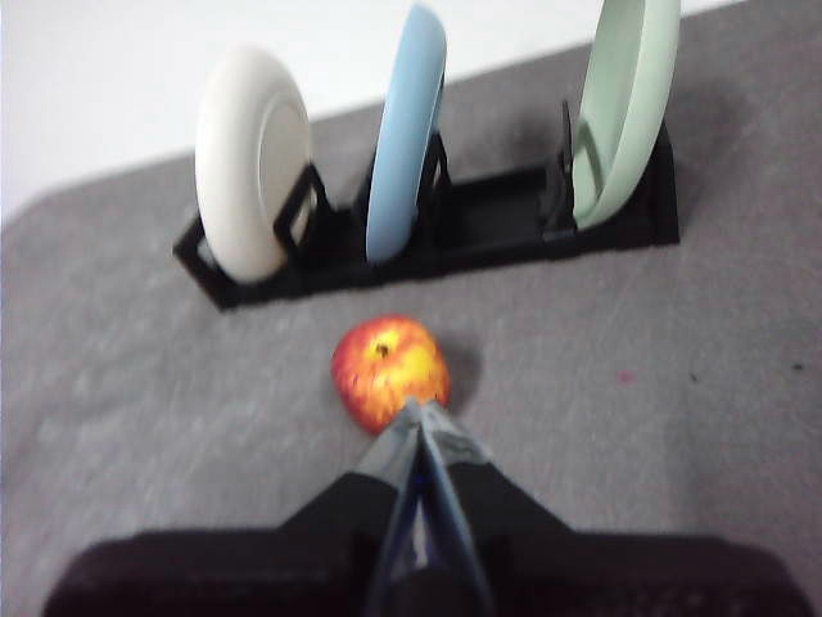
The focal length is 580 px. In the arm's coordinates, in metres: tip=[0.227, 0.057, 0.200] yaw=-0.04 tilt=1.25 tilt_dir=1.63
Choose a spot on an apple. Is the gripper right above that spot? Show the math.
Apple: at (391, 372)
Going straight down, the gripper lands: below the image
Gap right in the image ≈ -0.054 m
Gap up in the image ≈ 0.142 m
Image right, in the arm's axes = (cos(yaw), sin(yaw)) = (cos(-0.04), sin(-0.04)) = (0.999, -0.040)
Image up, in the arm's axes = (-sin(yaw), cos(yaw)) = (0.040, 0.999)
Move = gap right * image right + gap up * image up = -0.054 * (0.999, -0.040) + 0.142 * (0.040, 0.999) = (-0.048, 0.144) m
Target = tip + move = (0.227, 0.057) + (-0.048, 0.144) = (0.179, 0.201) m
Distance to move = sqrt((-0.048)^2 + 0.144^2) = 0.152 m
Lined up (within 0.02 m)? 0.152 >= 0.02, so no
